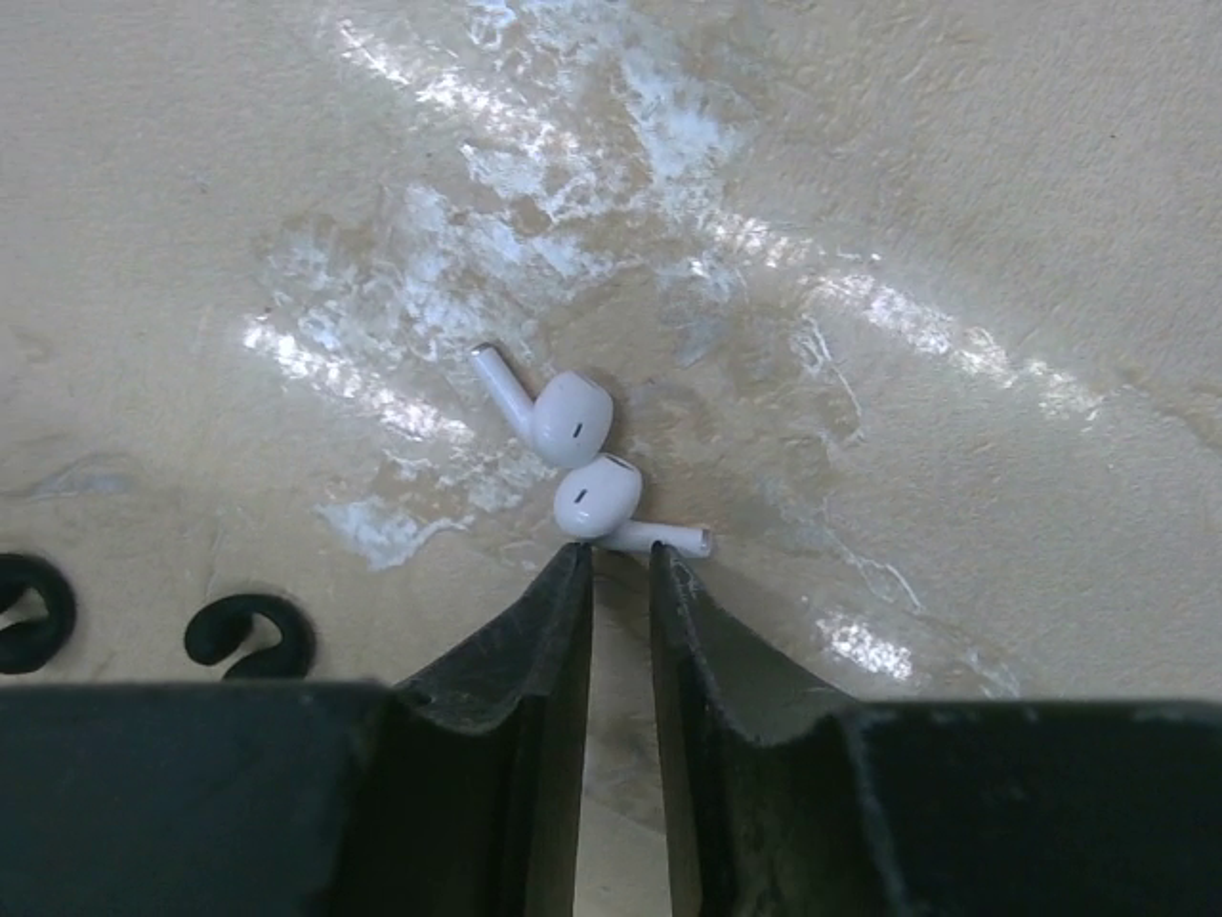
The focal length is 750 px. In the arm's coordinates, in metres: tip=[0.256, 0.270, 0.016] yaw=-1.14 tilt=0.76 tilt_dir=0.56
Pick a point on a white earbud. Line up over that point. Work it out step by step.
White earbud: at (566, 425)
Going straight down, the gripper lands at: (620, 557)
Gap right in the image: about -0.008 m
Gap up in the image: about 0.028 m
Image right, in the arm's axes = (cos(yaw), sin(yaw)) = (cos(-1.14), sin(-1.14)) = (0.418, -0.909)
Image up, in the arm's axes = (-sin(yaw), cos(yaw)) = (0.909, 0.418)
Move = gap right * image right + gap up * image up = -0.008 * (0.418, -0.909) + 0.028 * (0.909, 0.418) = (0.022, 0.019) m
Goal = tip + move = (0.256, 0.270) + (0.022, 0.019) = (0.278, 0.289) m
Distance to move = sqrt(0.022^2 + 0.019^2) = 0.029 m
Lined up before the move (within 0.02 m)? 0.029 >= 0.02, so no
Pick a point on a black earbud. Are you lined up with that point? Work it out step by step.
Black earbud: at (218, 629)
Going straight down, the gripper lands at: (620, 557)
Gap right in the image: about -0.087 m
Gap up in the image: about -0.017 m
Image right, in the arm's axes = (cos(yaw), sin(yaw)) = (cos(-1.14), sin(-1.14)) = (0.418, -0.909)
Image up, in the arm's axes = (-sin(yaw), cos(yaw)) = (0.909, 0.418)
Move = gap right * image right + gap up * image up = -0.087 * (0.418, -0.909) + (-0.017) * (0.909, 0.418) = (-0.052, 0.072) m
Goal = tip + move = (0.256, 0.270) + (-0.052, 0.072) = (0.204, 0.342) m
Distance to move = sqrt((-0.052)^2 + 0.072^2) = 0.089 m
Lined up (within 0.02 m)? 0.089 >= 0.02, so no
